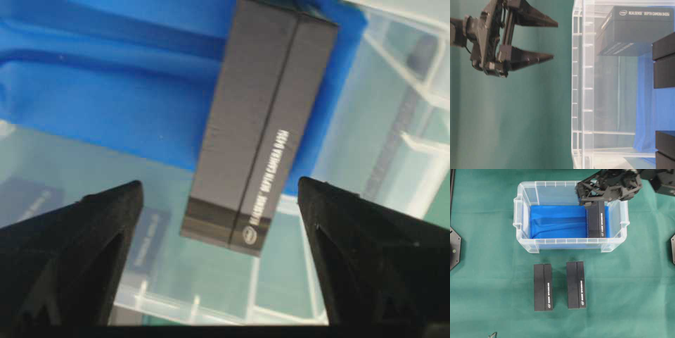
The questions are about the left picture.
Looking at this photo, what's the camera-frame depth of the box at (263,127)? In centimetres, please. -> 24.8 centimetres
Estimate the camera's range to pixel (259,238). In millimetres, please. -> 276 millimetres
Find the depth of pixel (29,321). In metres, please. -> 0.083 metres
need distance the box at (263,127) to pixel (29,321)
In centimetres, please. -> 18.3 centimetres
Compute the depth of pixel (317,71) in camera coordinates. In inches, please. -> 9.2 inches
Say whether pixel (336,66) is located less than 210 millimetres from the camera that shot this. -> no
